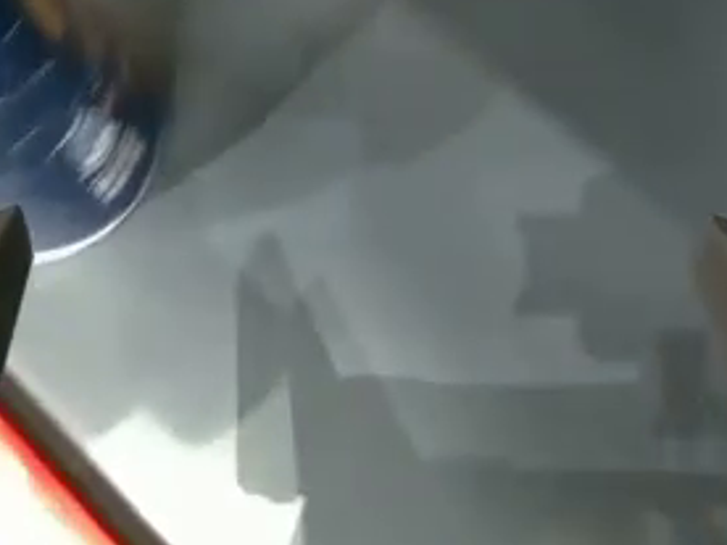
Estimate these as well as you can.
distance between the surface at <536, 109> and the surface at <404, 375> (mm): 83
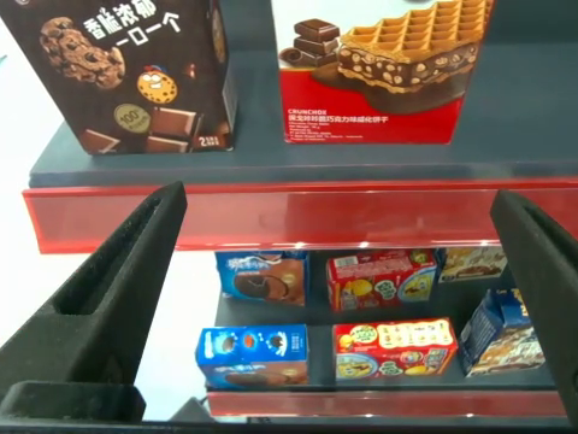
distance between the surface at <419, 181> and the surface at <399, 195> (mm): 14
